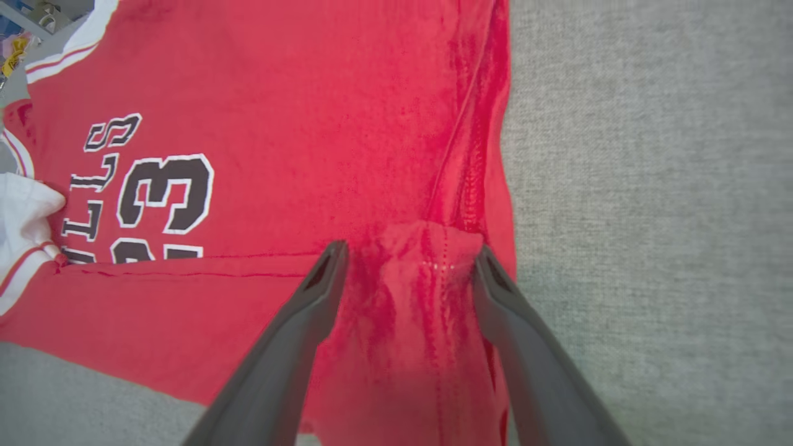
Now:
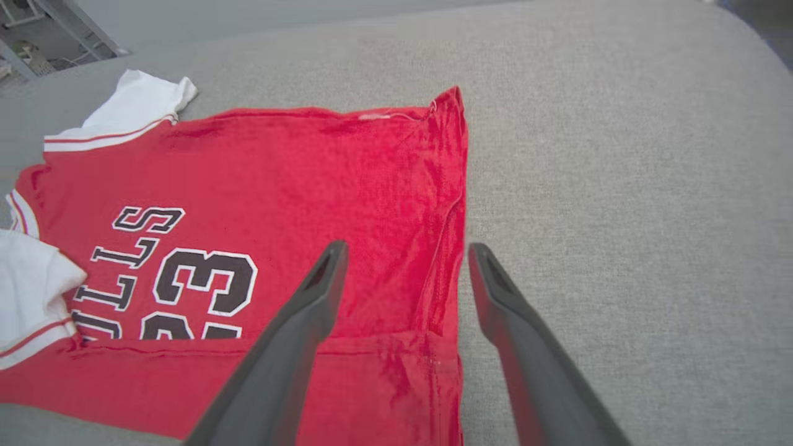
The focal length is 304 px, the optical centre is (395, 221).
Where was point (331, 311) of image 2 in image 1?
on the gripper
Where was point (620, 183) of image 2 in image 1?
out of view
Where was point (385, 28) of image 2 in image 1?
out of view
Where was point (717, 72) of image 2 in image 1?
out of view
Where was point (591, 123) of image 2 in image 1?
out of view
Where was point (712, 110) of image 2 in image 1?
out of view
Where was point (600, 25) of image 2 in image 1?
out of view
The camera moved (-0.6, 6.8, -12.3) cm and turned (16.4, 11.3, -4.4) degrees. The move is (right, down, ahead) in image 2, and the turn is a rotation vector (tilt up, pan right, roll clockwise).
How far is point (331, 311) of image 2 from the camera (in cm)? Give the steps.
Same point in image 1: it moves with the camera, so can't triangulate
Depth by eye ≈ 8.7 cm
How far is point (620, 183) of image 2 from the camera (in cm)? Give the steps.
Same point in image 1: out of view, so can't triangulate
Depth by eye ≈ 20.6 cm
